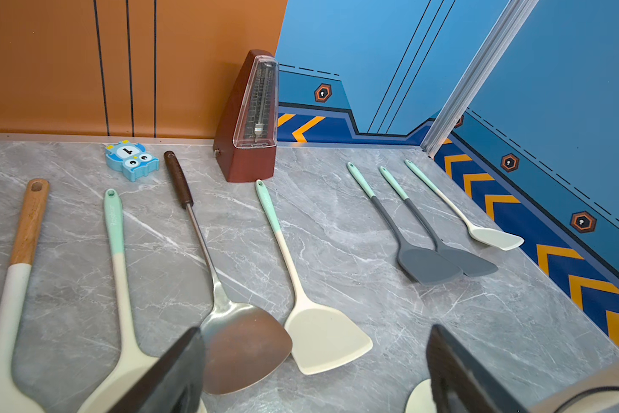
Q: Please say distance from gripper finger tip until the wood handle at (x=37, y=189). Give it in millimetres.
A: I'd put it at 448 mm.
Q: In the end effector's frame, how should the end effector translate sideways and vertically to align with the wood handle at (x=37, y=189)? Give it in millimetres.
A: The in-plane displacement from the gripper axis to the wood handle at (x=37, y=189) amounts to 356 mm left and 88 mm down.
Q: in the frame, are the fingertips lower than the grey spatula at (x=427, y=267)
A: Yes.
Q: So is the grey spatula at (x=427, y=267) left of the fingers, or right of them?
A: Pretty sure it's right.
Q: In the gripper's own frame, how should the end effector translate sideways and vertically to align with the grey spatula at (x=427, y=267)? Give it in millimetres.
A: Move the gripper 185 mm right and 255 mm down.
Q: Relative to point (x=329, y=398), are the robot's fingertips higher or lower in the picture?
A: In the picture, the robot's fingertips appear higher than point (x=329, y=398).
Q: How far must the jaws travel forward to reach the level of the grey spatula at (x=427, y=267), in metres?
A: Something like 0.305 m.
